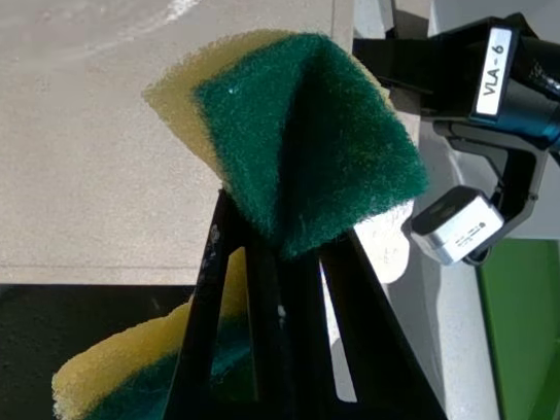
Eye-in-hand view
Distance of the green mat near column 521, row 348 from the lens, in centimetres? Use a full sentence.
Answer: The camera sees the green mat near column 521, row 348 at a depth of 96.6 cm.
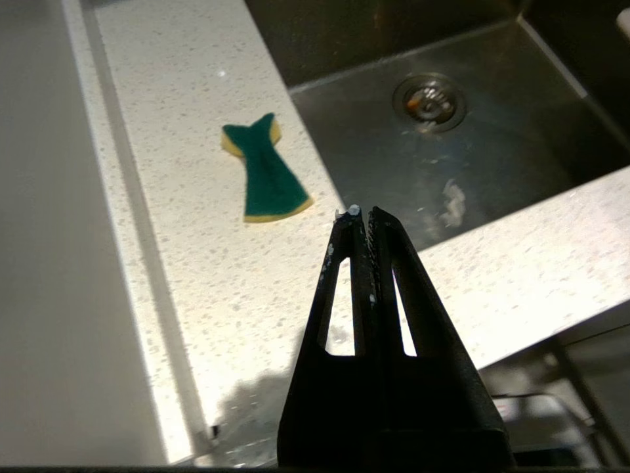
Distance of the green-and-yellow sponge near column 262, row 171 from the lens, in centimetres? Use a full sentence.
Answer: The camera sees the green-and-yellow sponge near column 262, row 171 at a depth of 34.1 cm.
